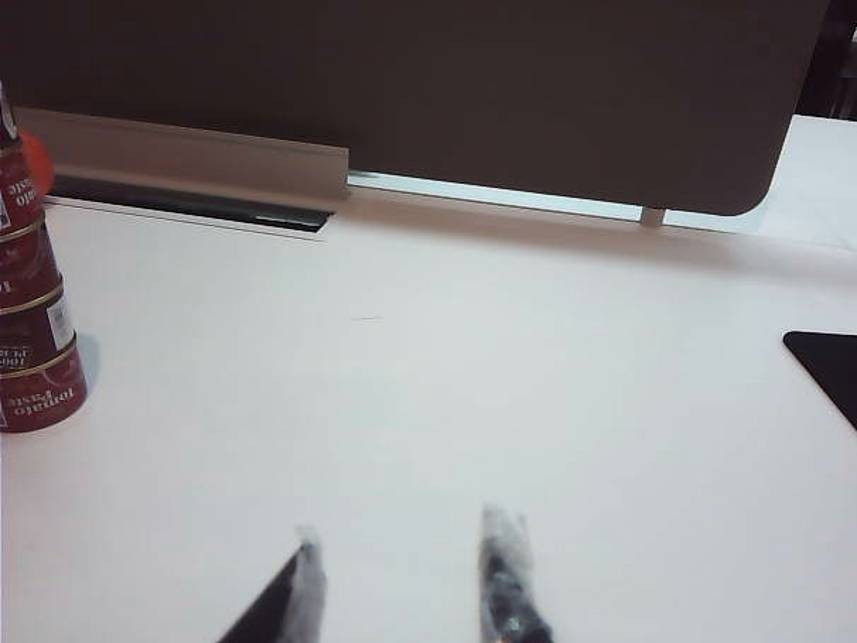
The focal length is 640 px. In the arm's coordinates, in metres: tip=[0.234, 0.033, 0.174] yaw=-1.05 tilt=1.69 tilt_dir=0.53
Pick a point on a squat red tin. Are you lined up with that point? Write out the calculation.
Squat red tin: pixel (38, 396)
Spot straight below the gripper: below the image
Error right in the image ≈ -0.204 m
Error up in the image ≈ 0.206 m
Image right, in the arm's axes = (cos(yaw), sin(yaw)) = (cos(-1.05), sin(-1.05)) = (0.498, -0.867)
Image up, in the arm's axes = (-sin(yaw), cos(yaw)) = (0.867, 0.498)
Move = error right × image right + error up × image up = -0.204 × (0.498, -0.867) + 0.206 × (0.867, 0.498) = (0.077, 0.279) m
Goal = tip + move = (0.234, 0.033) + (0.077, 0.279) = (0.311, 0.312) m
Length of the move = √(0.077² + 0.279²) = 0.289 m
Lined up (within 0.02 m)? 0.289 ≥ 0.02, so no
